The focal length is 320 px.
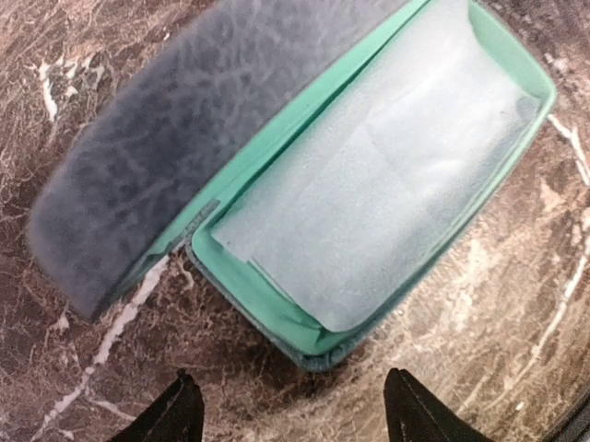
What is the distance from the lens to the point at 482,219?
115 millimetres

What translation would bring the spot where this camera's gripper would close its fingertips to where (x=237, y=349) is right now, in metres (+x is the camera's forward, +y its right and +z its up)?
(0.024, -0.022, 0.004)

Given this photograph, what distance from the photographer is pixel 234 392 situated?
0.380 feet

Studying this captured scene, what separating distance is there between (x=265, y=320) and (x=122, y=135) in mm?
84

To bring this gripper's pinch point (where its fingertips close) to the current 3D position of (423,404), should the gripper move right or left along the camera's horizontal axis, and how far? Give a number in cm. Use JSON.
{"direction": "right", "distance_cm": 3.3}

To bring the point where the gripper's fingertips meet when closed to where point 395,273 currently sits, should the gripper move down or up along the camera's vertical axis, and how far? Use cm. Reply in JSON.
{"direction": "up", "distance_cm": 3.6}

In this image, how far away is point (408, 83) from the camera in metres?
0.111

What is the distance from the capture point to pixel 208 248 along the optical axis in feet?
0.340

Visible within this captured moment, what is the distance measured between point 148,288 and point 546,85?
19.0 cm

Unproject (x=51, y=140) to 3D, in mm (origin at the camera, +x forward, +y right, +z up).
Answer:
(117, -111, 39)

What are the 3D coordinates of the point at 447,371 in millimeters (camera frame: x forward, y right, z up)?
(114, 69, -65)

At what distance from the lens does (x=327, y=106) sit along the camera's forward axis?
0.109 m

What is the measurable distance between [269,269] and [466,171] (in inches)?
3.35

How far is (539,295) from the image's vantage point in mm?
114

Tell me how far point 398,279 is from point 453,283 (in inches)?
1.22

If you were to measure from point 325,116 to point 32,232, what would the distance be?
9.8 cm

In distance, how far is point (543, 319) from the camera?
0.113 meters

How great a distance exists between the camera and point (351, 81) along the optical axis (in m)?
0.110

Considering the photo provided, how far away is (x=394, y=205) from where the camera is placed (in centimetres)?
11.2

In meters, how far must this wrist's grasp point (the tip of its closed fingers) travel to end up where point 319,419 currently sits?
0.039

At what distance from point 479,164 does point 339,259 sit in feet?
0.225

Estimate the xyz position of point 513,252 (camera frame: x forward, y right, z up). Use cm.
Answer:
(11.4, 10.0, -1.3)
